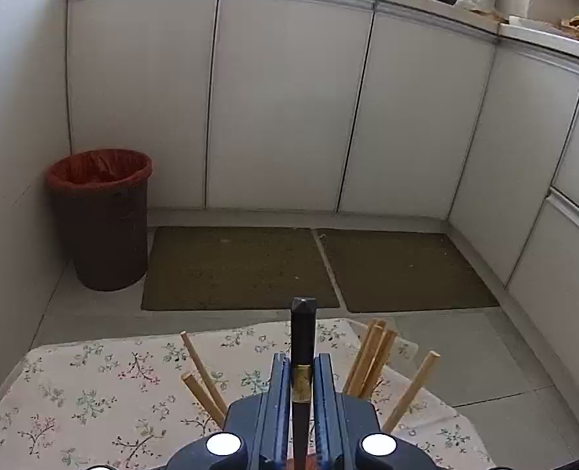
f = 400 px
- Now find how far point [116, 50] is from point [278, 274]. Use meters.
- Straight line: 0.749 meters.
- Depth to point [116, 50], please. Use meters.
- Depth: 0.900 meters.
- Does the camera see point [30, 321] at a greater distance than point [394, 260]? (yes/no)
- No.
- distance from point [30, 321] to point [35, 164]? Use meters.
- Straight line: 0.361 meters.
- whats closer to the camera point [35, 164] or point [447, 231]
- Point [35, 164] is closer to the camera.
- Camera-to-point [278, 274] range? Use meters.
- Roughly 1.090 meters.
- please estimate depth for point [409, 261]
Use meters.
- I'd estimate 1.223 meters.
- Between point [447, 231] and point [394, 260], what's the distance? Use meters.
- About 0.300 meters.
